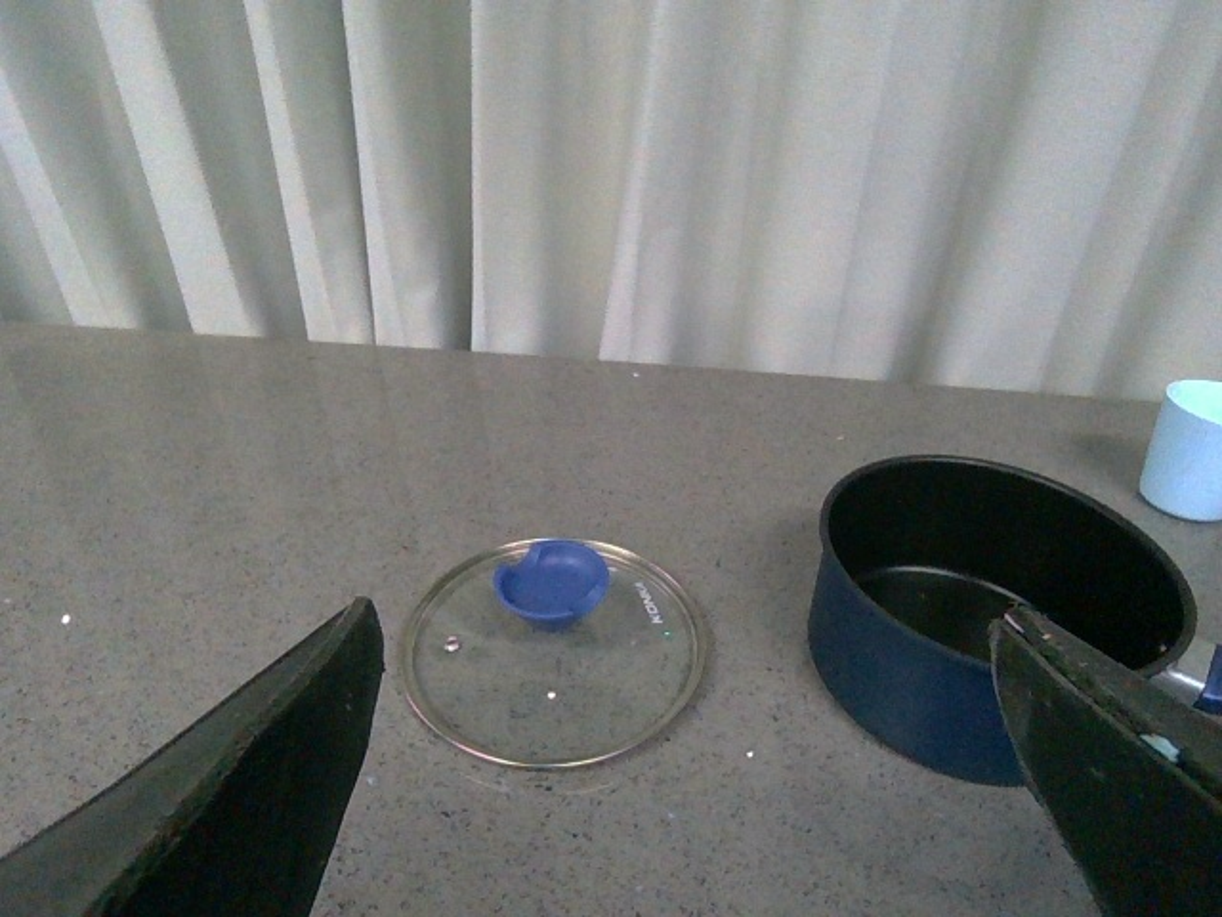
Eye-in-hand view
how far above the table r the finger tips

23.8 centimeters

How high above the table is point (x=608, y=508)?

0.0 centimeters

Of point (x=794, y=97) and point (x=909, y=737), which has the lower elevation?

Point (x=909, y=737)

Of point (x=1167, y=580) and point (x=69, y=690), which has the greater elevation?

Point (x=1167, y=580)

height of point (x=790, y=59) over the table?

27.0 centimeters

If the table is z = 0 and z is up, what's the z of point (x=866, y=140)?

21.4 centimeters

